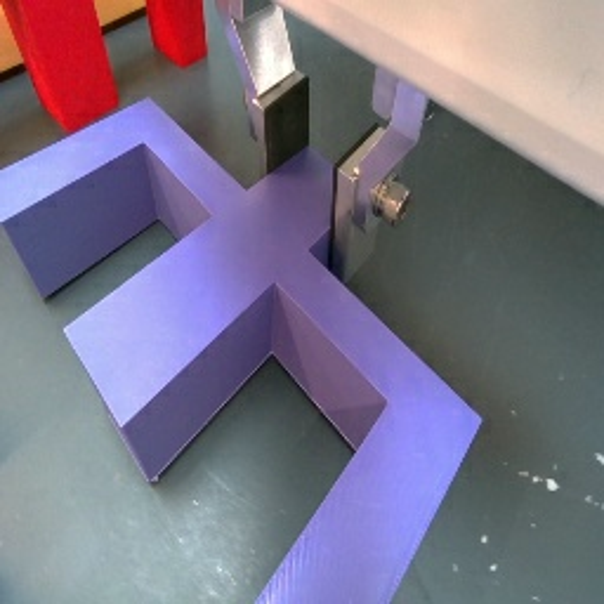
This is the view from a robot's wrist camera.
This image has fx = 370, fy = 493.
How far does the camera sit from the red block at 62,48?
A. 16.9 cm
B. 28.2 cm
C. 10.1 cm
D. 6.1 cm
A. 16.9 cm

